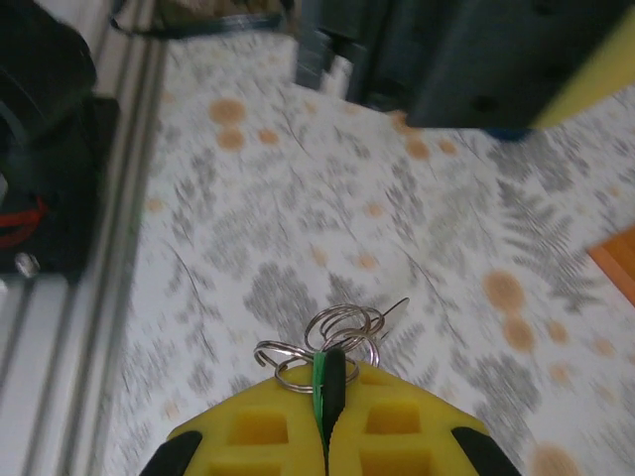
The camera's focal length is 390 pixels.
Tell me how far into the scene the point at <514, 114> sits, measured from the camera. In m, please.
Around 0.104 m.
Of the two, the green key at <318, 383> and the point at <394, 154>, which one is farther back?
The point at <394, 154> is further.
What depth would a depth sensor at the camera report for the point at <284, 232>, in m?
0.348 m.
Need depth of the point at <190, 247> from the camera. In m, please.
Around 0.325 m.
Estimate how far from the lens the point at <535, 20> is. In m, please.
The depth is 0.082 m.
